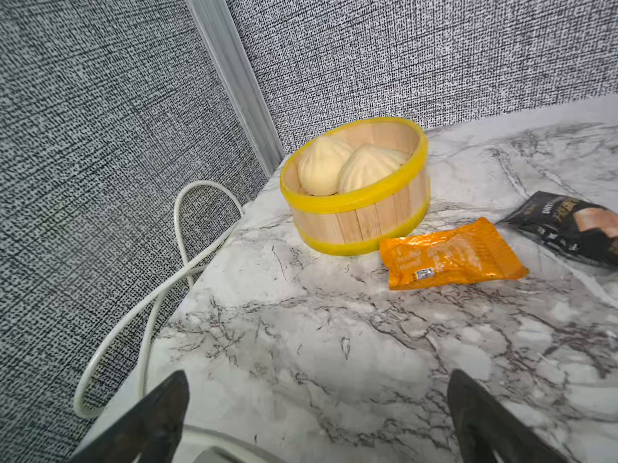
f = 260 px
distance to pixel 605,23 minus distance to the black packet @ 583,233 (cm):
12
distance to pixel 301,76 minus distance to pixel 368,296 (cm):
23
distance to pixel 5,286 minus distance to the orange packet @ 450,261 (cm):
4
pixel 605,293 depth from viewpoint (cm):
15
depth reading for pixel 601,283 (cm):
16
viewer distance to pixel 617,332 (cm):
14
